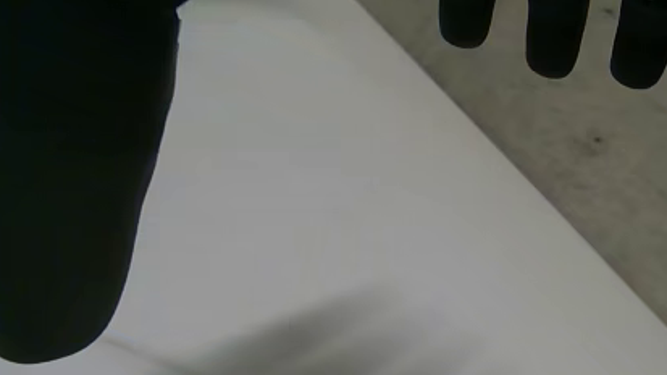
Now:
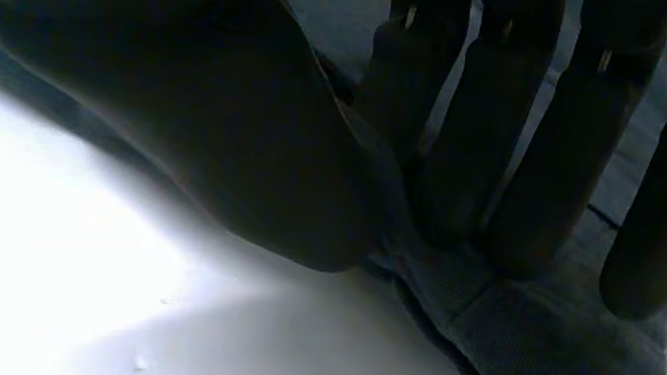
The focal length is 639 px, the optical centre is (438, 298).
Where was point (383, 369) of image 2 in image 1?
out of view
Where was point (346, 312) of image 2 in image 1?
out of view
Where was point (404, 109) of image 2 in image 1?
out of view
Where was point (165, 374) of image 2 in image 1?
out of view
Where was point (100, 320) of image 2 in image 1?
out of view
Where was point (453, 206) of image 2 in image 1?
out of view
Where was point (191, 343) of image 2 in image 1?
out of view
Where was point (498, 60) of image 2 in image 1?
out of view
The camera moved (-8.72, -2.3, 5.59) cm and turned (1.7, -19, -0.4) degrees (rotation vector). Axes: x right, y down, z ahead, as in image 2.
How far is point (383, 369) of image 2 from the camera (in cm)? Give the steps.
In image 1: out of view, so can't triangulate
Estimated depth ≈ 16.0 cm
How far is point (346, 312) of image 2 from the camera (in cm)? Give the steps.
In image 1: out of view, so can't triangulate
Estimated depth ≈ 16.7 cm
